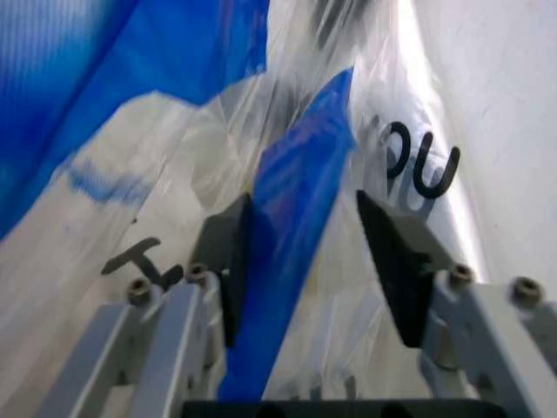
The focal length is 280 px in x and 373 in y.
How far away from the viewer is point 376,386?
0.689 feet

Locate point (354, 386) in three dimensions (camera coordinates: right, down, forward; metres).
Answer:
(0.061, 0.103, 0.221)

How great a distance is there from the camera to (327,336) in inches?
9.39

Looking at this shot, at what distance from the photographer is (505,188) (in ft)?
0.694

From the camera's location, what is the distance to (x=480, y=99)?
0.212m

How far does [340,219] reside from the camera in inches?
9.05

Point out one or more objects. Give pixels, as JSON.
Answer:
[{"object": "bag", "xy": [296, 200]}]

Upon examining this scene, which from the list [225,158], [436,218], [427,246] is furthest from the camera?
[225,158]

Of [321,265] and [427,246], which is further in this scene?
[321,265]

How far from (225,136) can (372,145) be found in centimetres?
12.7

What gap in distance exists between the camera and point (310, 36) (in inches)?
9.61

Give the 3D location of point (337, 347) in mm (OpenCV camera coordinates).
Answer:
(50, 84, 232)

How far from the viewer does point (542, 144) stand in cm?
19.9

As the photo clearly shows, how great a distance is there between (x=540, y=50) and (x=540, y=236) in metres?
0.098

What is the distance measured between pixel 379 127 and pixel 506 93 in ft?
0.306

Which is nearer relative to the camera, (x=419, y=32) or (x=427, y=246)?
(x=427, y=246)

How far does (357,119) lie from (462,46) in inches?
3.48

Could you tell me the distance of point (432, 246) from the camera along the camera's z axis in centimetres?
9.8
